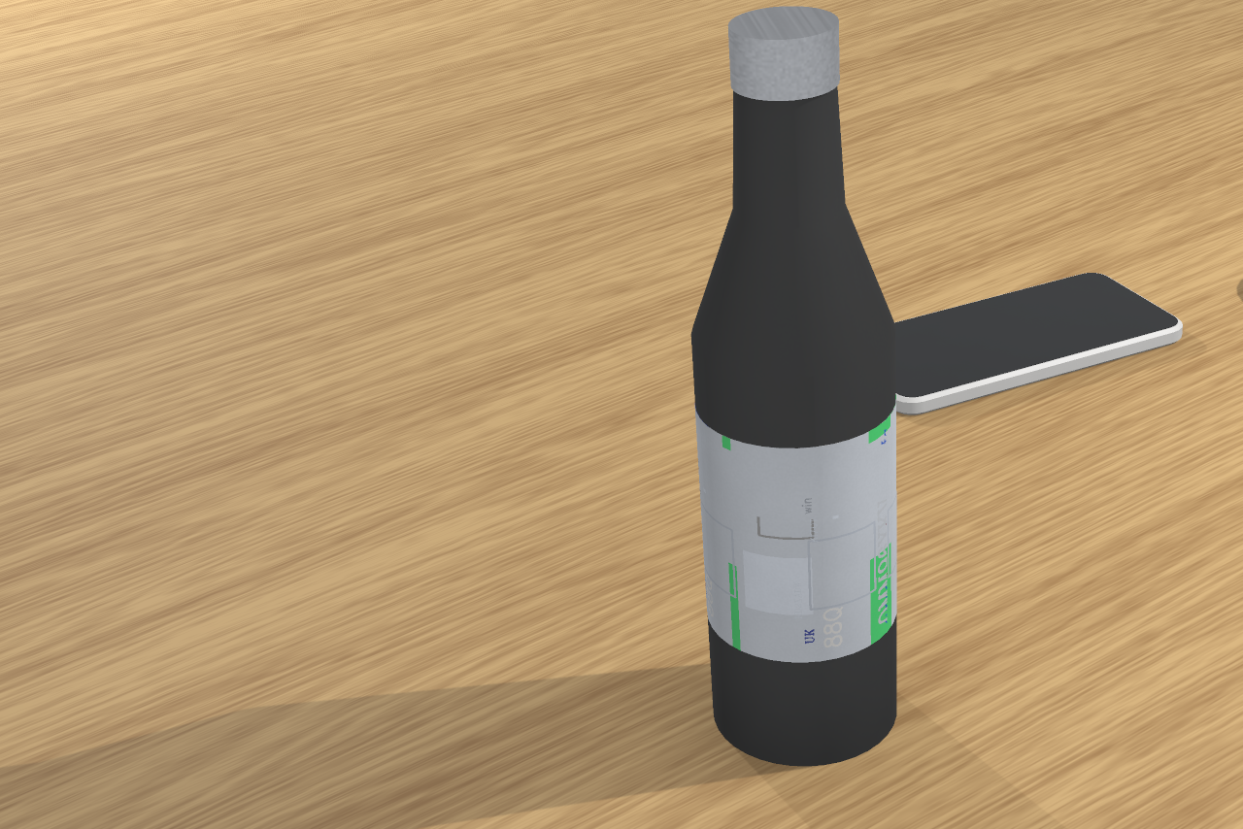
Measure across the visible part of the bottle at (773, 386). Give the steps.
True size ≈ 5.8 cm
Opposite edges: (694, 388), (895, 384)
Size in pixels = sqrt((895 - 694)^2 + (388 - 384)^2) = 201 px
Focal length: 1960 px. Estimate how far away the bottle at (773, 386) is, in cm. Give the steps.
Depth = focal length * true size / size in pixels = 1960 * 5.8 / 201 = 56.6 cm
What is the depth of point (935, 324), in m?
0.864
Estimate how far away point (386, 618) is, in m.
0.705
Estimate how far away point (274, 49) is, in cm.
131.9
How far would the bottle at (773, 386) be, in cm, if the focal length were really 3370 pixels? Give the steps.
Depth = focal length * true size / size in pixels = 3370 * 5.8 / 201 = 97.2 cm
